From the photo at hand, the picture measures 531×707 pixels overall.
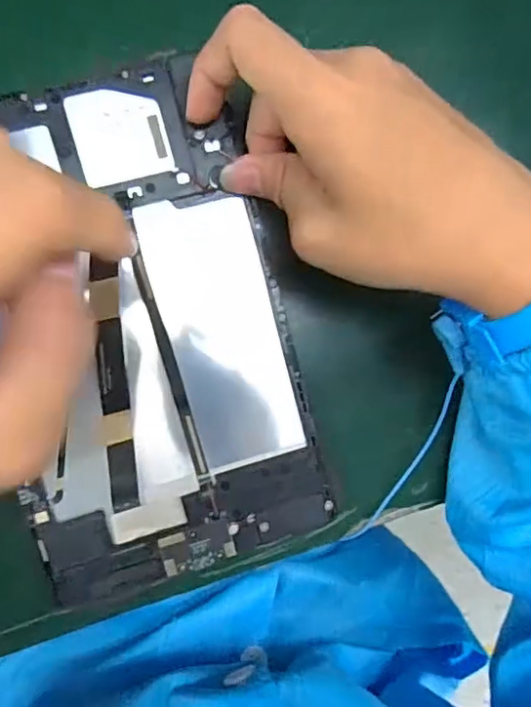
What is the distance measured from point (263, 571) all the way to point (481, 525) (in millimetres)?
195

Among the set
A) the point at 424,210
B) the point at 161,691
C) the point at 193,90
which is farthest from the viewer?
the point at 161,691

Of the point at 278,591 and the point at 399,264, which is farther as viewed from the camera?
the point at 278,591

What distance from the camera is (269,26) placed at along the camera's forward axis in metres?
0.22

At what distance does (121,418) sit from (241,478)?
0.07m

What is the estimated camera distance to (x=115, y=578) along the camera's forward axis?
10.76 inches

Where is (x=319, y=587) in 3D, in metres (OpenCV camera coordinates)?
(0.045, 0.197, 0.450)

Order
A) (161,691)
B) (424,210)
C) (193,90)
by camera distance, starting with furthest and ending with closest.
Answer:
(161,691) → (193,90) → (424,210)

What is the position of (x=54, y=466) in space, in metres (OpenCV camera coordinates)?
(-0.103, 0.056, 0.264)

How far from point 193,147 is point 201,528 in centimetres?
18.7

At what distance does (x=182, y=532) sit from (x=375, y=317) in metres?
0.15

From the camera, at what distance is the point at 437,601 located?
0.47 m

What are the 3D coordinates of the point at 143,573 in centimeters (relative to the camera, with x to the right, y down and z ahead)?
(-6.3, 11.4, 27.4)

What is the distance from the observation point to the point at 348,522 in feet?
1.01

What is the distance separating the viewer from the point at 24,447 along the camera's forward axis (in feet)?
0.50

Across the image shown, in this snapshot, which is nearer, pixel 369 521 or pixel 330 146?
pixel 330 146

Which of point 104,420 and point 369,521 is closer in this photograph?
point 104,420

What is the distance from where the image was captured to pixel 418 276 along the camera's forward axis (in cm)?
21.4

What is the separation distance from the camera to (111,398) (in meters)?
0.27

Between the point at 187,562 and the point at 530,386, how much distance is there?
181 mm

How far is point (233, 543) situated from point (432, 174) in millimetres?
195

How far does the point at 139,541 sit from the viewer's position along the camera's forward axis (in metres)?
0.27

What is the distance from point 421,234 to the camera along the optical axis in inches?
8.10
